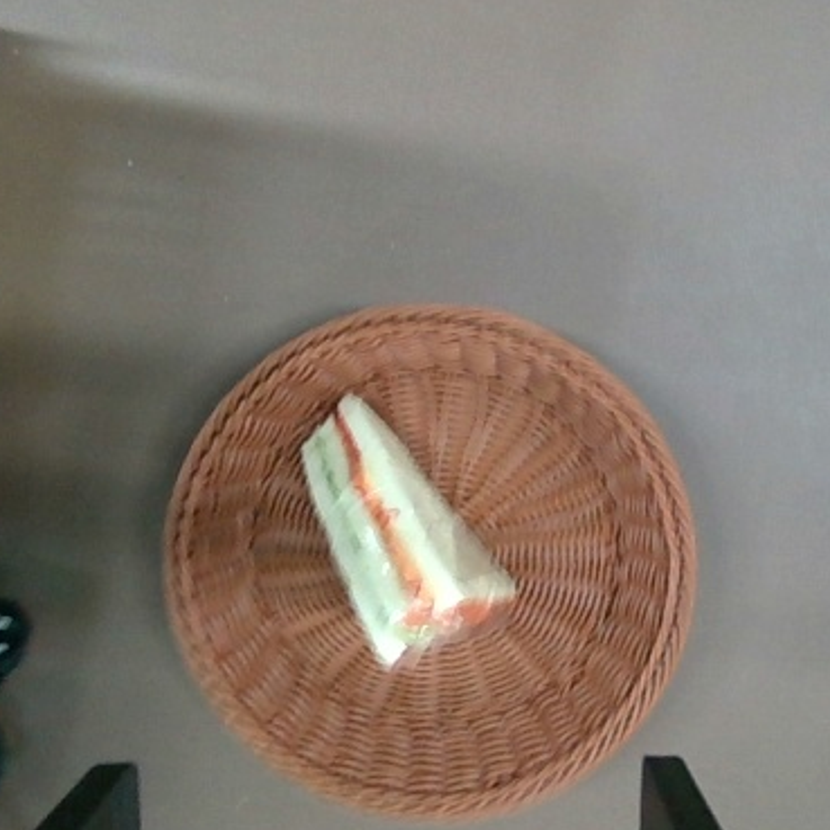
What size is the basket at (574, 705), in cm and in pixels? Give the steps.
Actual size ≈ 29.3 cm
Edges: (166, 547), (696, 577)
Apparent size = √((696 - 166)² + (577 - 547)²) = 531 px
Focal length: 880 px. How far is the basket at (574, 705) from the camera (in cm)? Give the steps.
Depth = focal length · actual size / apparent size = 880 · 29.3 / 531 = 48.6 cm
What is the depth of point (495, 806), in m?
0.493
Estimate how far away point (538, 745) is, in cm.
50.9
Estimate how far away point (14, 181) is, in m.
0.507
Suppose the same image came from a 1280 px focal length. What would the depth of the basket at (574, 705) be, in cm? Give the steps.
Depth = focal length · actual size / apparent size = 1280 · 29.3 / 531 = 70.6 cm
